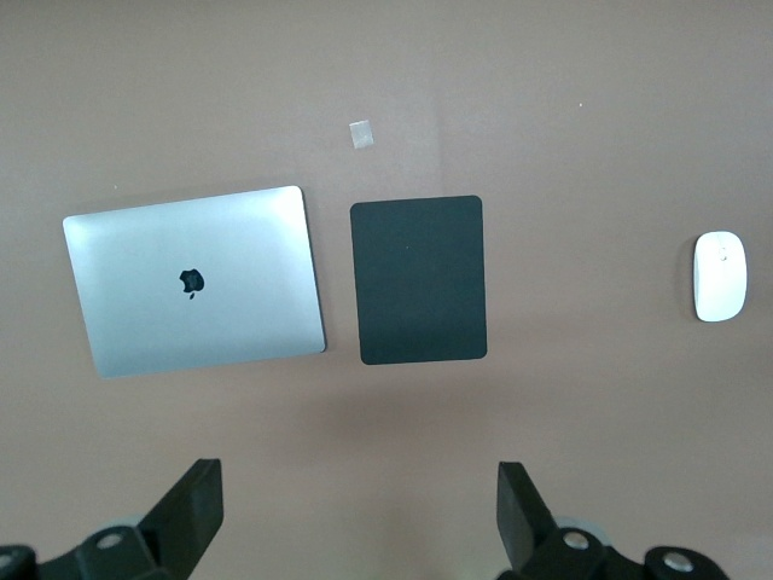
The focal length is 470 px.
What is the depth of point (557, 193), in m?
0.575
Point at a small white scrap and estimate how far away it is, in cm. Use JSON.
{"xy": [360, 129], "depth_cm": 56.8}
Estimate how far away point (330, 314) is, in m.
0.604
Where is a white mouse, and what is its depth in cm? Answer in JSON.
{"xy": [720, 259], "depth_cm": 56.8}
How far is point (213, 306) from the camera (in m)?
0.598
